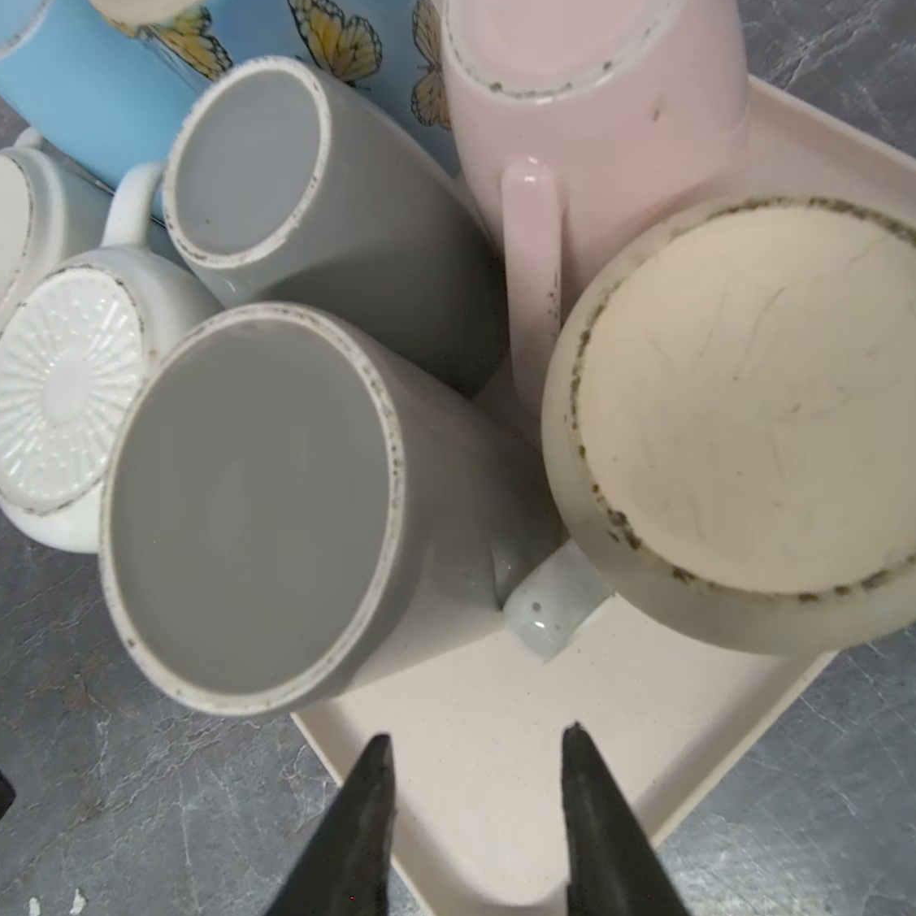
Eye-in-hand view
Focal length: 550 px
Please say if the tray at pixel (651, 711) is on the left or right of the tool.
Right!
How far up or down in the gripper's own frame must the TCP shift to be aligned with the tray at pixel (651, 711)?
It's 60 millimeters down.
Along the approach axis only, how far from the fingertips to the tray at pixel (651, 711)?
The tray at pixel (651, 711): 63 millimeters.
